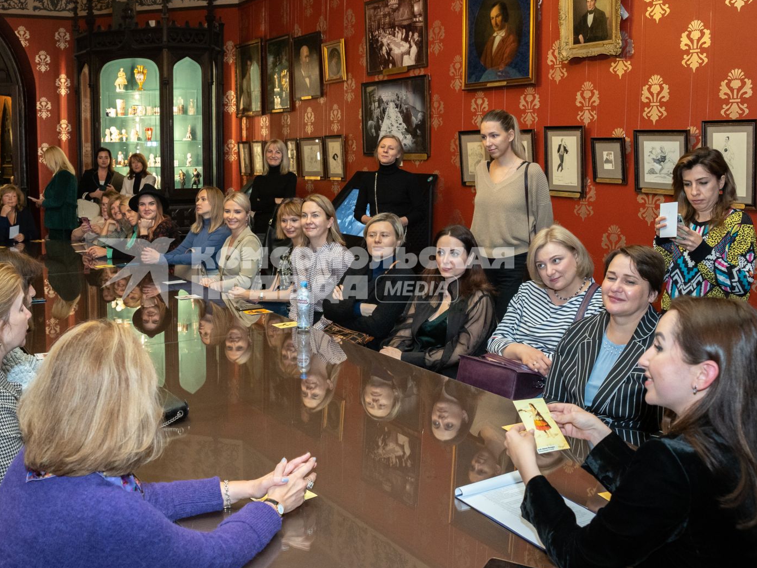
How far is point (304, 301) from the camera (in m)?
3.764
